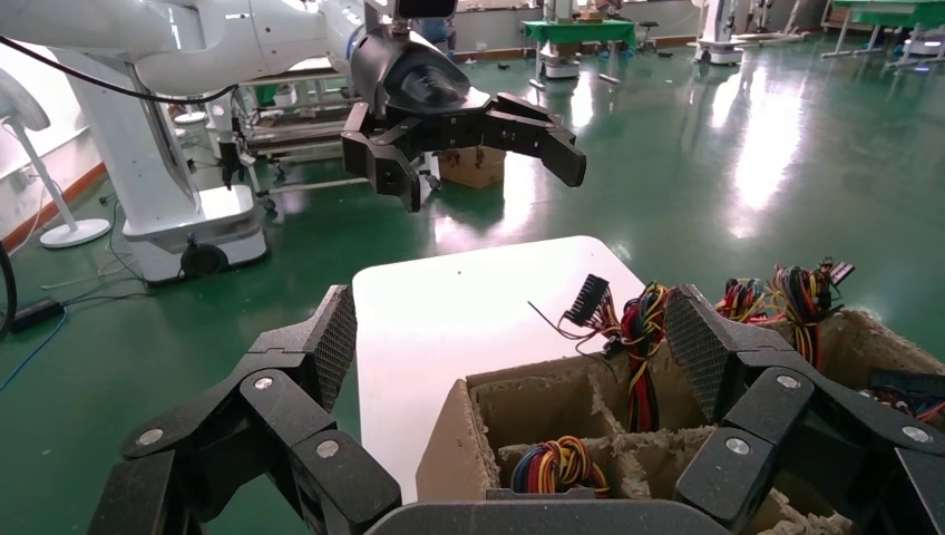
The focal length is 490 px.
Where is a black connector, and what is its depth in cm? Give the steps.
Pixel: (588, 300)
Endpoints: (574, 322), (601, 278)
Apparent size = √((601 − 574)² + (322 − 278)²) = 52 px
Actual size ≈ 4.8 cm
Distance from the camera = focal length × actual size ÷ apparent size = 490 × 4.8 ÷ 52 = 45.2 cm
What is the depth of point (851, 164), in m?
3.366
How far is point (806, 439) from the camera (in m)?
0.095
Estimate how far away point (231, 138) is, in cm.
202.0
